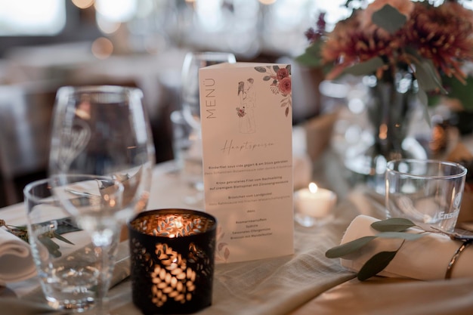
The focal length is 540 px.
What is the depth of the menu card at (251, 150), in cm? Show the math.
Edges: (244, 62), (251, 260)
True span ≈ 29.5 cm
Apparent span = √((251 − 244)² + (260 − 62)²) = 198 px
Distance = focal length × true span ÷ apparent span = 540 × 29.5 ÷ 198 = 80.5 cm
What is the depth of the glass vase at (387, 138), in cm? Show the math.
Edges: (408, 72), (377, 190)
True span ≈ 26.9 cm
Apparent span = √((408 − 377)² + (190 − 72)²) = 122 px
Distance = focal length × true span ÷ apparent span = 540 × 26.9 ÷ 122 = 119.1 cm
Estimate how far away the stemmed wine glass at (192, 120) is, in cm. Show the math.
Edges: (221, 52), (185, 202)
True span ≈ 32.4 cm
Apparent span = √((221 − 185)² + (202 − 52)²) = 154 px
Distance = focal length × true span ÷ apparent span = 540 × 32.4 ÷ 154 = 113.6 cm
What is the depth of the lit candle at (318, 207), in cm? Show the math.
Edges: (313, 182), (313, 226)
True span ≈ 8.3 cm
Apparent span = 226 − 182 = 44 px
Distance = focal length × true span ÷ apparent span = 540 × 8.3 ÷ 44 = 101.9 cm
